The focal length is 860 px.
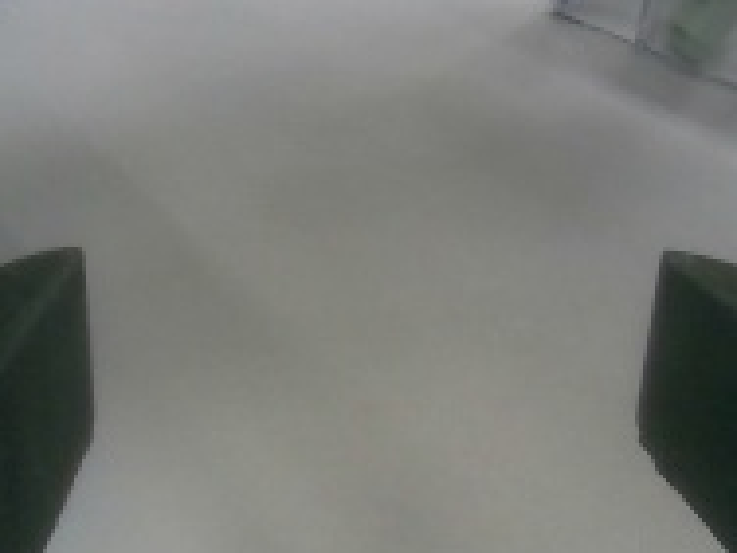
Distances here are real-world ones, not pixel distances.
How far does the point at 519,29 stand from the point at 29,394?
0.935 ft

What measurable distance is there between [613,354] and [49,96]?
0.730ft

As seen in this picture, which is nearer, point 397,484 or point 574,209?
point 397,484

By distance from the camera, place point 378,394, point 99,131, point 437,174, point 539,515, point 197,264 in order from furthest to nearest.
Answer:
1. point 99,131
2. point 437,174
3. point 197,264
4. point 378,394
5. point 539,515

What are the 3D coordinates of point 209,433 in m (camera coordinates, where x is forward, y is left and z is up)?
(0.210, 0.040, -0.039)

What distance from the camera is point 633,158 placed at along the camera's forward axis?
27.5 cm

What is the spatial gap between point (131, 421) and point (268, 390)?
0.036m

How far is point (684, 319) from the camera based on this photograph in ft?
0.316

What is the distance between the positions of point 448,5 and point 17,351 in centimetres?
29.8

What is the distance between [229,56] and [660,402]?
260 millimetres

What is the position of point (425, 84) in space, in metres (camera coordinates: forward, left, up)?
(0.308, -0.020, 0.069)

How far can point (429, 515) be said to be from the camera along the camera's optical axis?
7.65 inches

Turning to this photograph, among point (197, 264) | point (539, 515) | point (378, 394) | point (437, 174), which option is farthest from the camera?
point (437, 174)

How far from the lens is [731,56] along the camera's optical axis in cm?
29.0

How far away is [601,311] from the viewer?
23.2 cm

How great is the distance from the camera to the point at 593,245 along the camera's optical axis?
25.0 cm

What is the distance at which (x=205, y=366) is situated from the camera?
0.224m

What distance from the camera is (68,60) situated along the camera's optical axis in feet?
1.080

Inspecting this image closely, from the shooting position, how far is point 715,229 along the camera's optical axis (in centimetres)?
25.2

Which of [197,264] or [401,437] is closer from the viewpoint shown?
[401,437]

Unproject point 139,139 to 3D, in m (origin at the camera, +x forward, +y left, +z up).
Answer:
(0.292, 0.081, 0.048)

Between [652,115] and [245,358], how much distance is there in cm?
16.0

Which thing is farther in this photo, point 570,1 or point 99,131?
point 570,1
